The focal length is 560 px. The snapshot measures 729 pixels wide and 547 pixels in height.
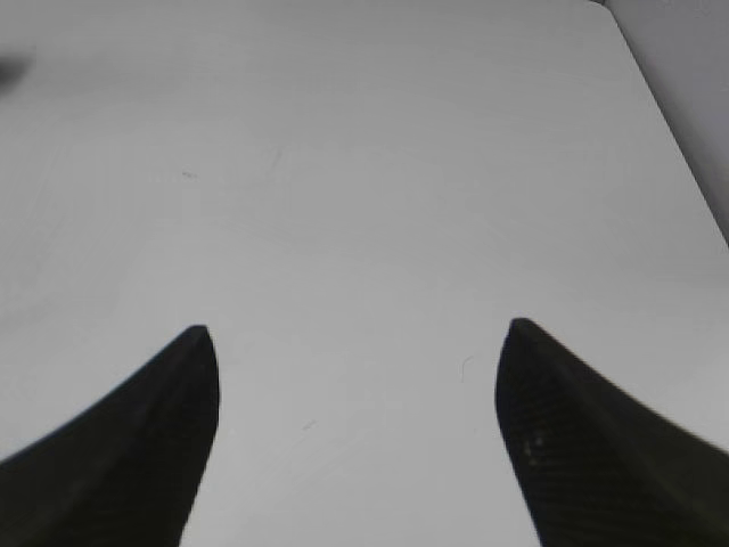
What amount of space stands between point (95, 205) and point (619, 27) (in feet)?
1.75

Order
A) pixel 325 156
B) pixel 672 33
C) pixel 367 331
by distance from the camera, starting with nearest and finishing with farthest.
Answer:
pixel 367 331 < pixel 325 156 < pixel 672 33

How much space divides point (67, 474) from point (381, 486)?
25.7 centimetres

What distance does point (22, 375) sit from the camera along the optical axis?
0.33m

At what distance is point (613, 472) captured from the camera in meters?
0.07

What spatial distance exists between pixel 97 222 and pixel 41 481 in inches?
14.78

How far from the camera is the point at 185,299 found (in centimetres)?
36.8

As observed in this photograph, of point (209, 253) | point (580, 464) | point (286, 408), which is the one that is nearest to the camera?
point (580, 464)

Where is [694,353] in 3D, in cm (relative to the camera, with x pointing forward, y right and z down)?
(35.3, 20.5, 6.3)

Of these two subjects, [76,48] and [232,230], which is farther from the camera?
[76,48]

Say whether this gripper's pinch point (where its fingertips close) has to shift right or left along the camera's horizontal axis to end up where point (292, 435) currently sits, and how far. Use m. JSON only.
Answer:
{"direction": "left", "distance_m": 0.041}

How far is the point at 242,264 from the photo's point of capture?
15.18 inches

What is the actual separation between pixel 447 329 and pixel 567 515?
269 millimetres

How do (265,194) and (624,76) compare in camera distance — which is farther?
(624,76)

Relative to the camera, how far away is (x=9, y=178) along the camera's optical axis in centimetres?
42.8

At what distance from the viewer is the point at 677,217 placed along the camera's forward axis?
420 mm

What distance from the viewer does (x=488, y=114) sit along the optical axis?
1.595ft

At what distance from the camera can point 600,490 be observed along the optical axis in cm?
7.9

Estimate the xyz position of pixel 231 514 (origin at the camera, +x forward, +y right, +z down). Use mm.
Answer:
(291, -70, 135)

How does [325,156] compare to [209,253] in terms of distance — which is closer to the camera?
[209,253]

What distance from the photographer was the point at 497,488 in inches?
11.87

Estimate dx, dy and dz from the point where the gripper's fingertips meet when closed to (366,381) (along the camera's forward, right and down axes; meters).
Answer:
(0.216, 0.001, 0.052)

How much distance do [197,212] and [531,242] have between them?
244mm

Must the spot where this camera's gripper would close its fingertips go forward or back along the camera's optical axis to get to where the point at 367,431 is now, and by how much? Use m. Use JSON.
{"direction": "forward", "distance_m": 0.197}

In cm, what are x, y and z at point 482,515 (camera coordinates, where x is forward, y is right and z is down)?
(29.3, 6.0, 13.7)

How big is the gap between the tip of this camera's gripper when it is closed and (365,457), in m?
0.21

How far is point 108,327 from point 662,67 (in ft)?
1.66
